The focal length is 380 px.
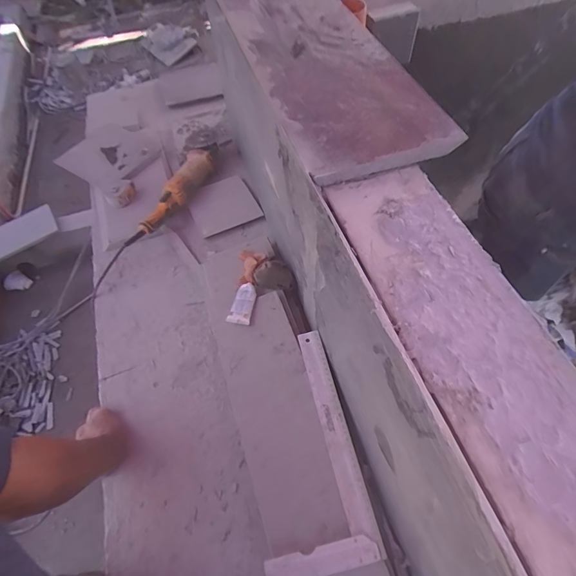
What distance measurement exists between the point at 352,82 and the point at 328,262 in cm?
30.6

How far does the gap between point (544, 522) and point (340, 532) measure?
33.1 cm

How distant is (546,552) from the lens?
0.277m

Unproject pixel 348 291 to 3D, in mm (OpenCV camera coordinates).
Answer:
(70, 4, 442)

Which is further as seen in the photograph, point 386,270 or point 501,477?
point 386,270

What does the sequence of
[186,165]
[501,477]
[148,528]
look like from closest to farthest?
[501,477] → [148,528] → [186,165]

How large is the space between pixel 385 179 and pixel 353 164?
0.051 m

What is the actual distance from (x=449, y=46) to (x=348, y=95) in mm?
673

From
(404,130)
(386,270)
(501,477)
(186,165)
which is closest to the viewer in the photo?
(501,477)

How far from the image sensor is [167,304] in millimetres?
898

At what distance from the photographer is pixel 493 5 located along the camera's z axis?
977 mm

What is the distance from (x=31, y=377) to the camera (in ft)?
5.413

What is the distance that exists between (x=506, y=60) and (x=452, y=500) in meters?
1.260

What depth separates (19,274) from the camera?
79.58 inches

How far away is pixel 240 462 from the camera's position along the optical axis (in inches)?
27.17

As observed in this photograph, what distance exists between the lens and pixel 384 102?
22.15 inches

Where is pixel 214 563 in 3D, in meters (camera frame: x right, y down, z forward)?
(-0.118, 0.440, 0.613)

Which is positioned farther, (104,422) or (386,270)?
(104,422)

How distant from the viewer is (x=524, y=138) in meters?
0.849

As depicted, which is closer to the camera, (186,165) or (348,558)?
(348,558)

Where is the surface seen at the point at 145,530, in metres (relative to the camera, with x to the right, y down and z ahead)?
(-0.238, 0.407, 0.644)

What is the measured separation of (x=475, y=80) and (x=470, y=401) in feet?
3.788

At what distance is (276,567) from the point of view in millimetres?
533
